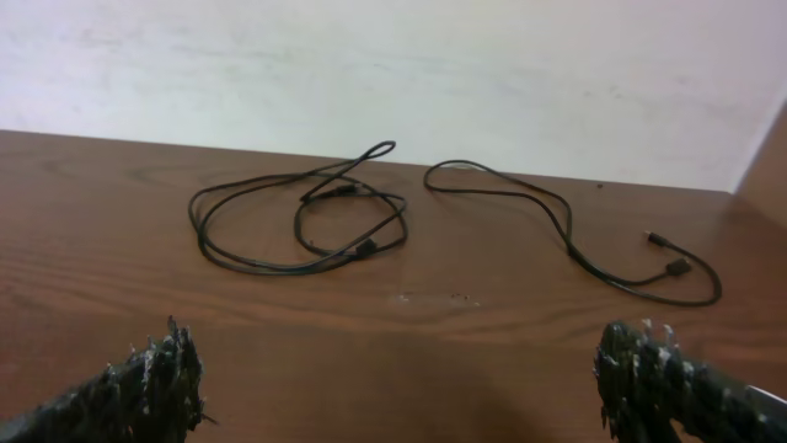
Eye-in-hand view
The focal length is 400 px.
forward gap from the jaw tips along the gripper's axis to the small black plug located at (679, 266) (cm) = 27.8
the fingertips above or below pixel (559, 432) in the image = above
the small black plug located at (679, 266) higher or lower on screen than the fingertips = higher
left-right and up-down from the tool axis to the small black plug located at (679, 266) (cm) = right 29.4, down 14.0
